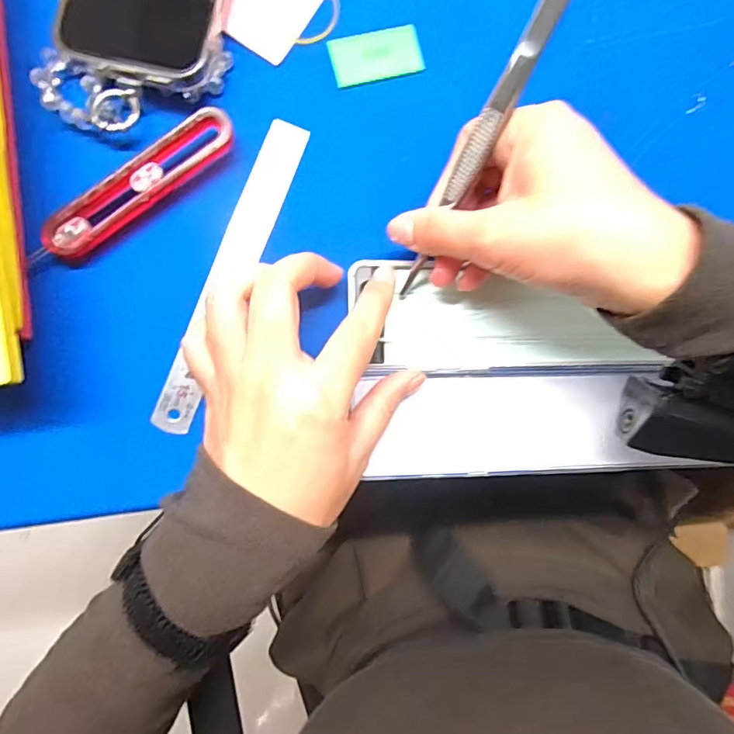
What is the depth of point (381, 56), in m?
0.270
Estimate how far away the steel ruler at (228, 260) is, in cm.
26.2
